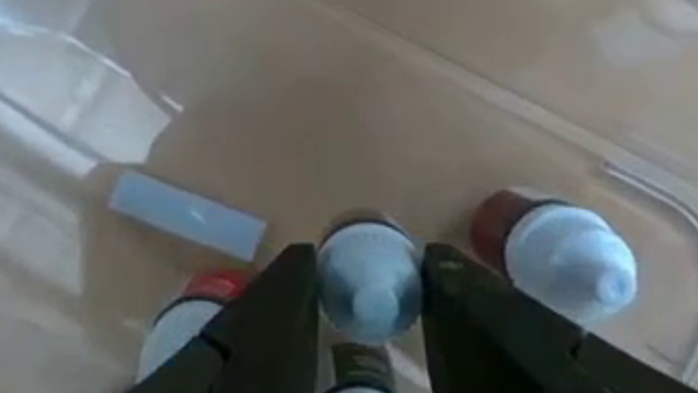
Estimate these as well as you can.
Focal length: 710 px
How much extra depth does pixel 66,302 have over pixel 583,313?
The additional distance from the camera to pixel 66,302, beyond pixel 583,313, is 42 mm.
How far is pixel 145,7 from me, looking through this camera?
The depth of pixel 145,7 is 147 mm.
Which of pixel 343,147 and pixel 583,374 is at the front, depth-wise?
In the comparison between pixel 343,147 and pixel 583,374, the closer to the camera is pixel 583,374.
